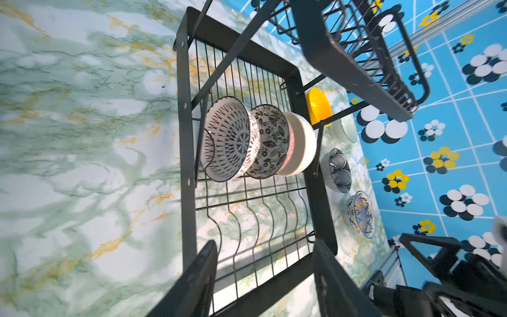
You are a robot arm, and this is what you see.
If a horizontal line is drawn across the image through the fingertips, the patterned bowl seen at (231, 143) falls above it.
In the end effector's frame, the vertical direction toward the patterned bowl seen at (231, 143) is down.
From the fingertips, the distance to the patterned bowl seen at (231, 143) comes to 19.3 centimetres.
